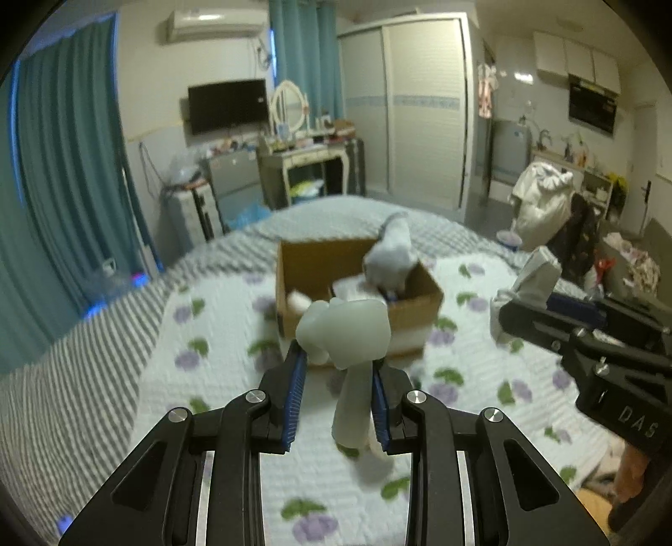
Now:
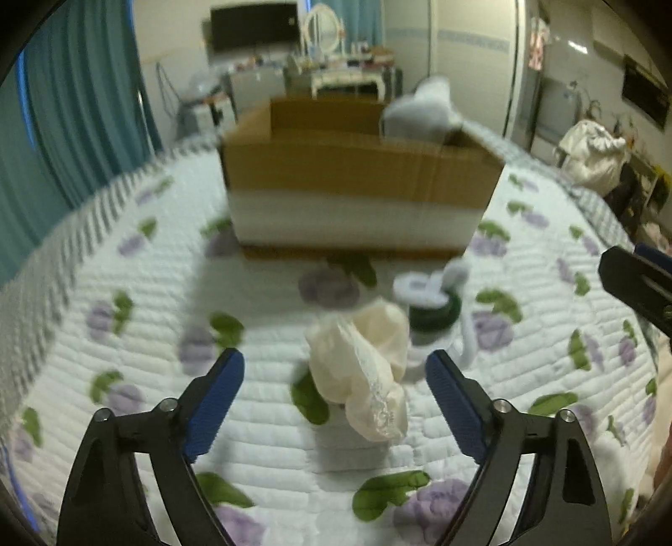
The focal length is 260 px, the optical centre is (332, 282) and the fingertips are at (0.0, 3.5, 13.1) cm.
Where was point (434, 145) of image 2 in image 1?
[400, 280]
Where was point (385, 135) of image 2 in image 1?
[367, 275]
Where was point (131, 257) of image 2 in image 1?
[191, 369]
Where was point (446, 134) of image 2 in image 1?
[408, 270]
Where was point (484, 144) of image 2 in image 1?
[435, 279]
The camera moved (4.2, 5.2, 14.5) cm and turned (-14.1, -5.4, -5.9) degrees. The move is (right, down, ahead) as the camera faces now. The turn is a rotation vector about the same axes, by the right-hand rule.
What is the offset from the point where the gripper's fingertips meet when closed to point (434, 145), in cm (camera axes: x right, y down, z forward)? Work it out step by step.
In image 1: (400, 280)
Lens distortion: too large to triangulate
Estimated depth ≈ 21.5 cm
Right of the camera ≈ 9.9 cm
Down from the camera ≈ -13.4 cm
From the fingertips = (right, down, depth) − fingertips = (9.9, -13.4, 21.5) − (0.0, 3.5, 13.1) = (9.9, -16.9, 8.4) cm
Between the fingers? no
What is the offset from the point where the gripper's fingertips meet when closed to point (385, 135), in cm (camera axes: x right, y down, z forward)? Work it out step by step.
In image 1: (367, 275)
Lens distortion: too large to triangulate
Estimated depth ≈ 23.6 cm
Right of the camera ≈ 5.5 cm
Down from the camera ≈ -15.3 cm
From the fingertips = (right, down, depth) − fingertips = (5.5, -15.3, 23.6) − (0.0, 3.5, 13.1) = (5.5, -18.8, 10.5) cm
Between the fingers? no
